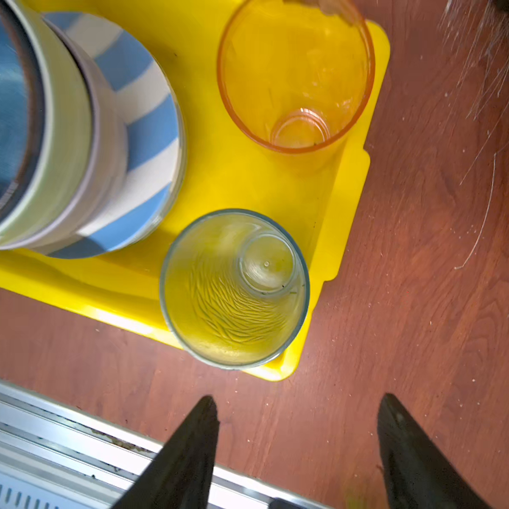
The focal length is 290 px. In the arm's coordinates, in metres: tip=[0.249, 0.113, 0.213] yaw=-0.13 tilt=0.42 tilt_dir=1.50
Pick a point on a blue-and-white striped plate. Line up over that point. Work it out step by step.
Blue-and-white striped plate: at (133, 214)
Spot straight below the gripper: (297, 339)
Error right in the image ≈ -0.149 m
Error up in the image ≈ 0.071 m
Image right, in the arm's axes = (cos(yaw), sin(yaw)) = (cos(-0.13), sin(-0.13)) = (0.992, -0.130)
Image up, in the arm's axes = (-sin(yaw), cos(yaw)) = (0.130, 0.992)
Move = error right × image right + error up × image up = -0.149 × (0.992, -0.130) + 0.071 × (0.130, 0.992) = (-0.139, 0.090) m
Goal = tip + move = (0.249, 0.113) + (-0.139, 0.090) = (0.110, 0.203) m
Distance to move = √((-0.139)² + 0.090²) = 0.166 m
Lined up to begin with (within 0.02 m)? 0.166 ≥ 0.02, so no
